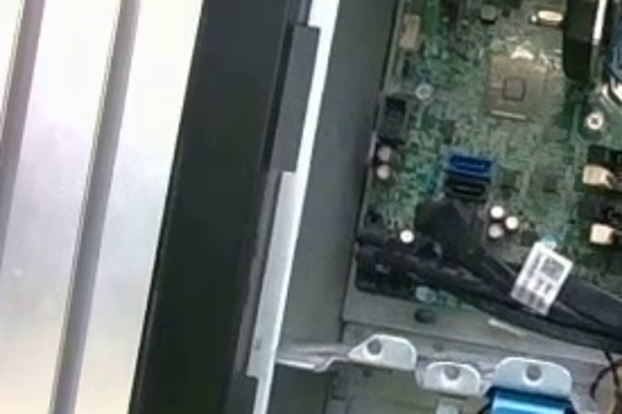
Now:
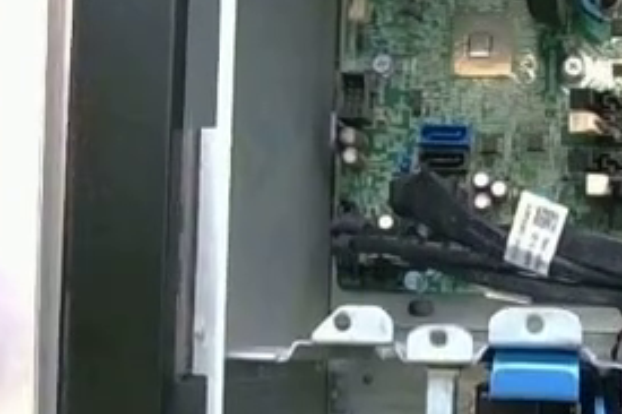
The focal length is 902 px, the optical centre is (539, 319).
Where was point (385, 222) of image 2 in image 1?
[406, 237]
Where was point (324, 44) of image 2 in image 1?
[373, 65]
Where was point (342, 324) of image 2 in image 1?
[374, 349]
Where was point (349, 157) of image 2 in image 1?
[382, 173]
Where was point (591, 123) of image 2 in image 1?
[603, 178]
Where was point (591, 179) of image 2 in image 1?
[596, 229]
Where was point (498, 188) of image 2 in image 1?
[511, 222]
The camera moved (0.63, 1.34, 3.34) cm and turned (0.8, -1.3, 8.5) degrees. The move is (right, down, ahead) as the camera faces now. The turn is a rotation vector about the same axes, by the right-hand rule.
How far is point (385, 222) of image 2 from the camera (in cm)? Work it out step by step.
Same point in image 1: (406, 237)
Lens distortion: small
Corrected for the turn = (406, 237) rotated by (-0.8, 1.3, -8.5) degrees = (417, 269)
Parallax in y = 269 - 222 = 47 px
Pixels from centre = 269 - 319 = -50 px
Depth = (focal length * move down - pixels from centre * move ahead) / parallax = (902 * 1.34 - (-50) * 3.34) / 47 = (1208.68 - (-167)) / 47 = 1375.68 / 47 = 29.3 cm
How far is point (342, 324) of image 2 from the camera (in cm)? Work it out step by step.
Same point in image 1: (374, 349)
Lens distortion: small
Corrected for the turn = (374, 349) rotated by (-0.8, 1.3, -8.5) degrees = (402, 384)
Parallax in x = 402 - 342 = 60 px
Pixels from centre = 402 - 539 = -137 px
Depth = (focal length * move right - pixels from centre * move ahead) / parallax = (902 * 0.63 - (-137) * 3.34) / 60 = (568.26 - (-457.58)) / 60 = 1025.84 / 60 = 17.1 cm
